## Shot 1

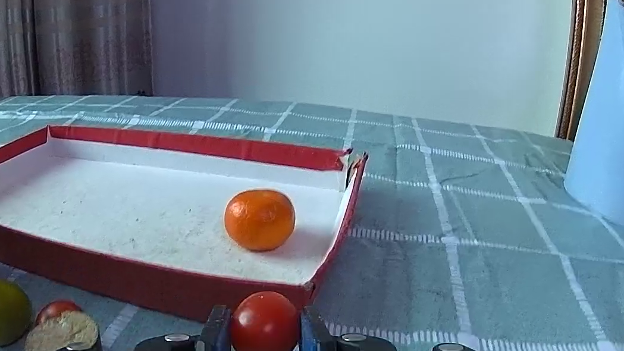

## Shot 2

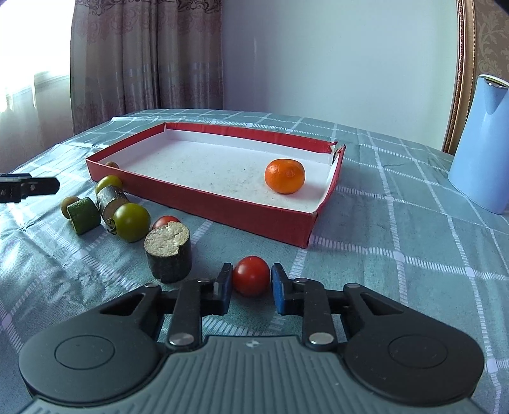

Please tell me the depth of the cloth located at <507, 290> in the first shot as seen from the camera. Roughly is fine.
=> 246 millimetres
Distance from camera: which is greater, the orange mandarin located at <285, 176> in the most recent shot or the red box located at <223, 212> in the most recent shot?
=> the orange mandarin
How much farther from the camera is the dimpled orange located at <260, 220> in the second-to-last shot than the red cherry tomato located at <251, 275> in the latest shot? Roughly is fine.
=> 138 millimetres
